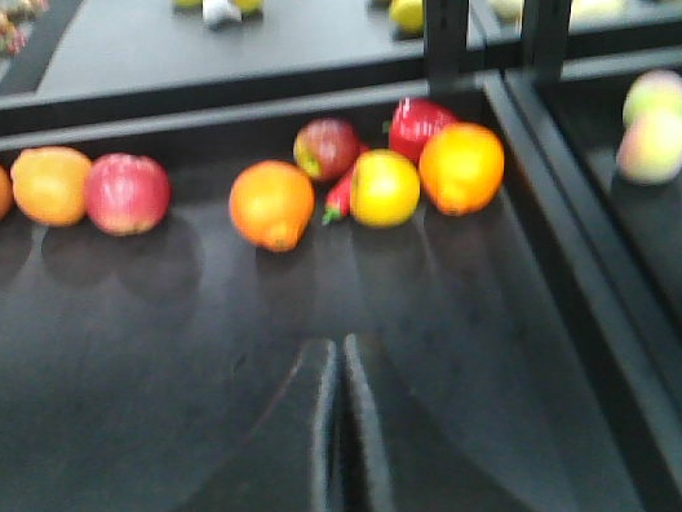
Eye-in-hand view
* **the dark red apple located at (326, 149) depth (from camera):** 74.4cm
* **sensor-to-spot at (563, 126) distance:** 77.4cm
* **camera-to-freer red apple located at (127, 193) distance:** 70.7cm
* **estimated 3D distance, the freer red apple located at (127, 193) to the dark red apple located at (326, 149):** 22.9cm
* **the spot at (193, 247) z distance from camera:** 73.8cm
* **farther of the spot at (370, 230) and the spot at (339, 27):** The spot at (339, 27)
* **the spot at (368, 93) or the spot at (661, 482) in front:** The spot at (661, 482)
